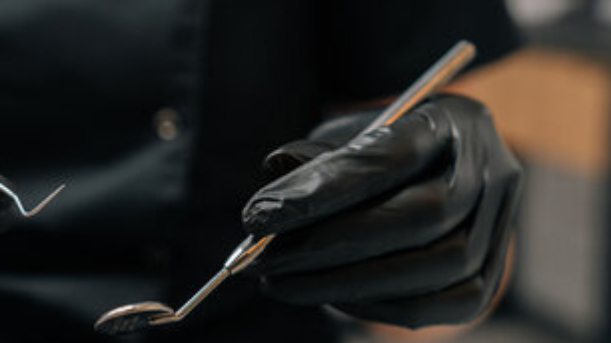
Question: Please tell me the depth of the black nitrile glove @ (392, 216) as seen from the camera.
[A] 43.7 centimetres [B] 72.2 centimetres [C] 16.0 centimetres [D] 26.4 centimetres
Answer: [A] 43.7 centimetres

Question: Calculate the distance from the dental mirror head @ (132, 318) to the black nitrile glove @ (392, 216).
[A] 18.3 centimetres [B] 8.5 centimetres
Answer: [B] 8.5 centimetres

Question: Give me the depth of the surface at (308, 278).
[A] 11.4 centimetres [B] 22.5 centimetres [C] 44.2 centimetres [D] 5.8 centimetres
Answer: [C] 44.2 centimetres

